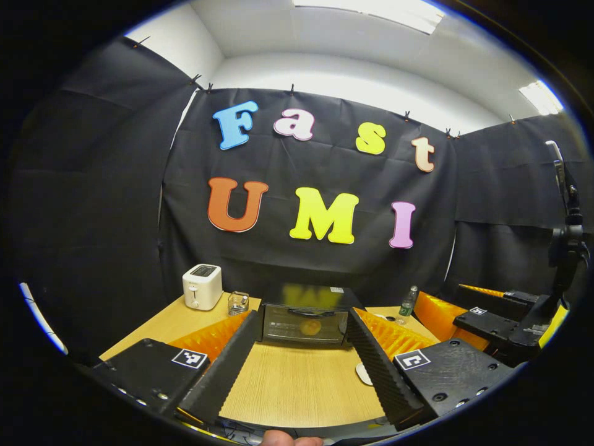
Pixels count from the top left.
Let me check the distance from the white toaster at (202,286) to the black electric oven at (285,325). I need it in cm. Return JSON.
Answer: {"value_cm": 33.5}
Work out which of pixel (176,172) and pixel (249,360) is closer to the camera. Return JSON.
Answer: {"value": "pixel (249,360)"}
How far do you reckon pixel (176,172) is from pixel (346,368)? I need it in cm. Return JSON.
Answer: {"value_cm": 112.5}
Where along the depth axis is the black electric oven at (285,325), counting from the camera? I need it in cm. Return JSON.
Answer: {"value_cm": 48.8}
delta depth pixel (419,146) vs pixel (346,368)? I need it in cm. Return JSON.
Answer: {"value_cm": 56.7}
What is the Euclidean distance between pixel (418,178) and pixel (419,146)? I need it in cm. Return JSON.
Answer: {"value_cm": 24.8}
Estimate how far pixel (328,168) lies from pixel (287,134) in the physical scene. I need it in cm. Return JSON.
Answer: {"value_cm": 29.9}
Check whether pixel (287,134) lies at a greater depth than the white toaster at (202,286). Return JSON.
Answer: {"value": true}
